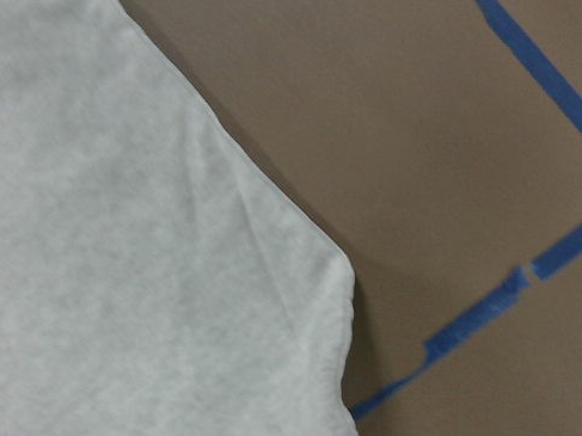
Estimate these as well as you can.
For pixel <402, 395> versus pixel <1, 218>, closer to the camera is pixel <402, 395>.
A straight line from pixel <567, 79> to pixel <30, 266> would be 0.28 m long.
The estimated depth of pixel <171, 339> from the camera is 0.28 m.
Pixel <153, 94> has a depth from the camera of 0.29 m.
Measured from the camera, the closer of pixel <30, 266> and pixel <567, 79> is pixel <567, 79>.
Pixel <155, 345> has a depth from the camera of 0.28 m.
